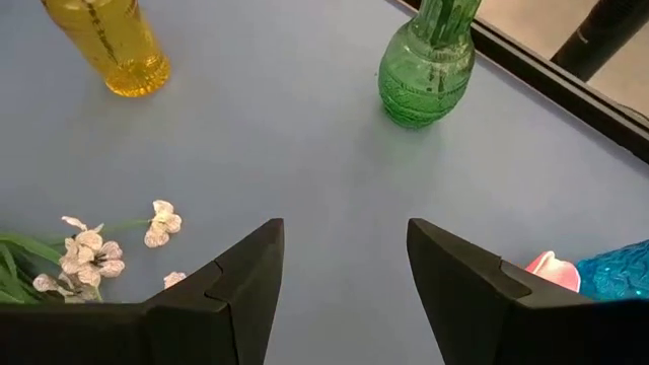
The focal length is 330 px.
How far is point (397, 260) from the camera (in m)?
0.25
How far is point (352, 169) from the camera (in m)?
0.28
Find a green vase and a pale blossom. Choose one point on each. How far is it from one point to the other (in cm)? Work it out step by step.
Green vase: at (429, 57), depth ~ 23.8 cm
Pale blossom: at (167, 221), depth ~ 25.3 cm
Offset across the image ~ 23.2 cm
Depth offset = 25.3 - 23.8 = 1.5 cm
Total distance = sqrt(offset across the image**2 + depth offset**2) = sqrt(23.2**2 + 1.5**2) = 23.2 cm
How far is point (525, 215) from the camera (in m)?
0.27
